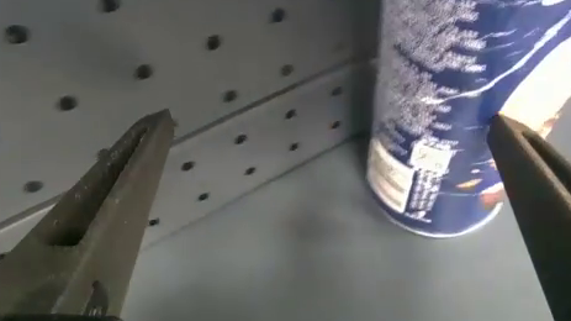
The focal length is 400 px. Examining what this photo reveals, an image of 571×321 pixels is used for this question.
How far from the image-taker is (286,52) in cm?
15.5

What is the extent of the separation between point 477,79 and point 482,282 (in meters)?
0.10

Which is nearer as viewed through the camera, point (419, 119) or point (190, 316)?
point (419, 119)

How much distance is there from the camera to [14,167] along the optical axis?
0.419 feet

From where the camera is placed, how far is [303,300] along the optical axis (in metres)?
0.18

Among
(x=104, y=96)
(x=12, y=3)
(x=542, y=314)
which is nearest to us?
(x=12, y=3)

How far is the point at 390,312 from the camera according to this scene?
17.0 cm

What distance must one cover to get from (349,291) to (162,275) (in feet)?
0.28

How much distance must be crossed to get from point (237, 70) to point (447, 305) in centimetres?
13.0

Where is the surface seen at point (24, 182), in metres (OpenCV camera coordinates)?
(-0.085, 0.007, 0.133)

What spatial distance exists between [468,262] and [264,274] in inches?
3.63

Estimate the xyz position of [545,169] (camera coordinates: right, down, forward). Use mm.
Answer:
(64, 2, 96)

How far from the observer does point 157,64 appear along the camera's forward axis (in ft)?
0.43

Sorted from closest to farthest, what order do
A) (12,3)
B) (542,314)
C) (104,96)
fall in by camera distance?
(12,3), (104,96), (542,314)

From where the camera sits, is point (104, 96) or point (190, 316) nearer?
point (104, 96)

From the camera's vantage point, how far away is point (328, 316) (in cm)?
17.1

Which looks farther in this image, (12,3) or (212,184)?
(212,184)

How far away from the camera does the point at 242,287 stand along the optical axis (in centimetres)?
18.1

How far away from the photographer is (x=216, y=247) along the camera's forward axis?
0.628ft

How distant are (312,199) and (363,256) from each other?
0.123ft

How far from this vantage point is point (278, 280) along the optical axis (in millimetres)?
181

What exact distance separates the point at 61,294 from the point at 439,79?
107mm

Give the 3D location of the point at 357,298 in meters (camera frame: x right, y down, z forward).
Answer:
(0.031, 0.060, 0.175)
